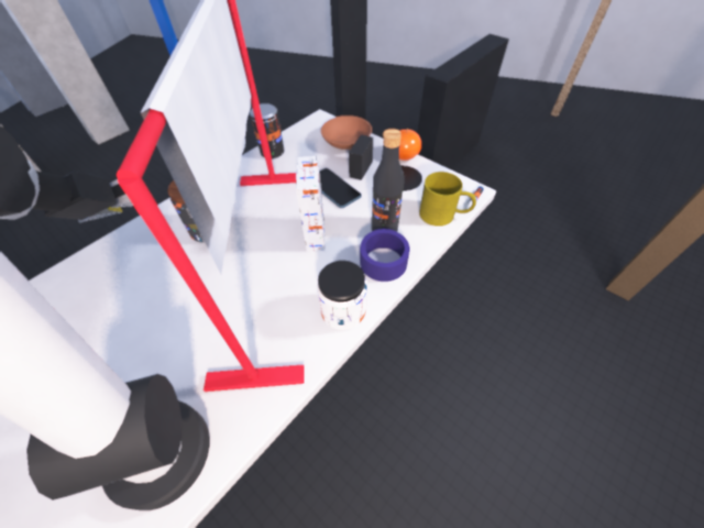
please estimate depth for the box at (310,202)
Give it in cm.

64.9 cm

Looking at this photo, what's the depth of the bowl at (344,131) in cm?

101.4 cm

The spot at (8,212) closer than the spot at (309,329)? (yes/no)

Yes

